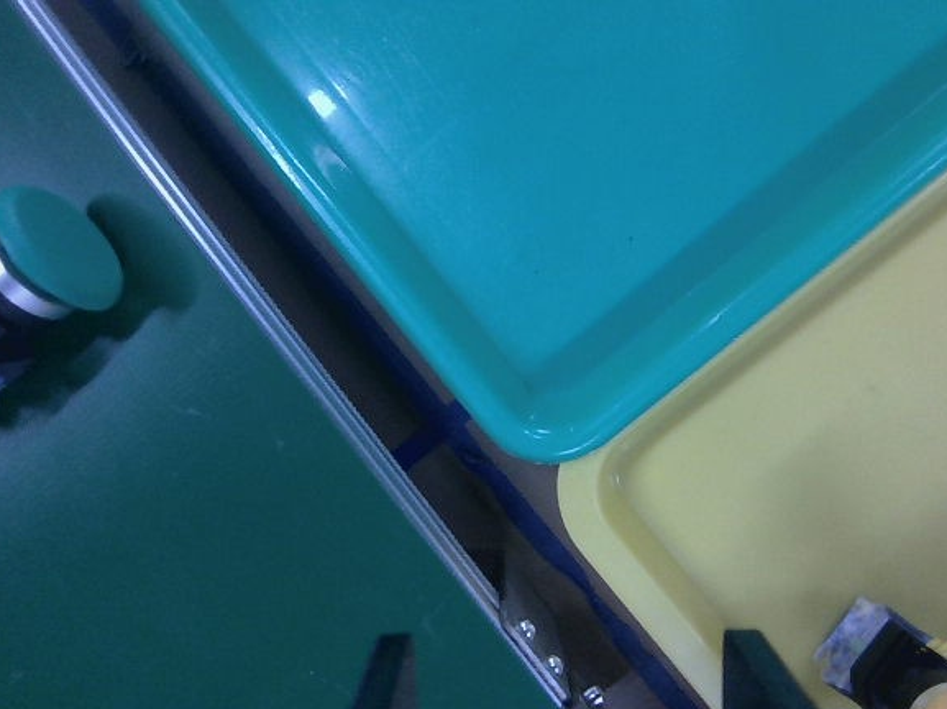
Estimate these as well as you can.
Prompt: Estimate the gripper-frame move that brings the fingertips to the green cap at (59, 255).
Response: 13.7 centimetres to the left, 9.0 centimetres up and 6.2 centimetres forward

